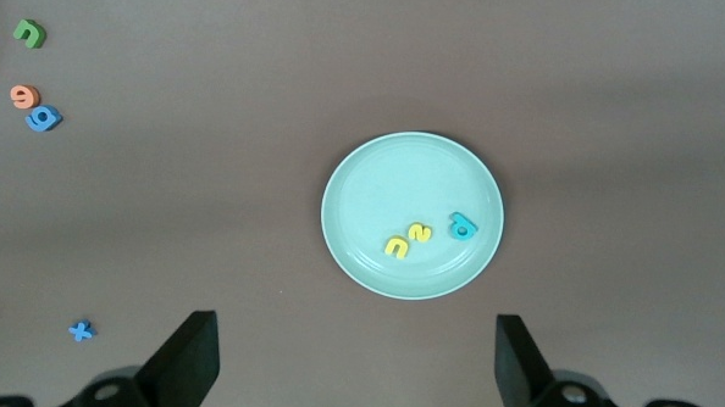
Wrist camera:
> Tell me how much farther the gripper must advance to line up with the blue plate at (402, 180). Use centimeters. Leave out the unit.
36.1
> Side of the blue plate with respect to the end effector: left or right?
right
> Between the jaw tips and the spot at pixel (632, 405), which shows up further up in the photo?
the jaw tips
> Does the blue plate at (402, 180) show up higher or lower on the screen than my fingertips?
higher
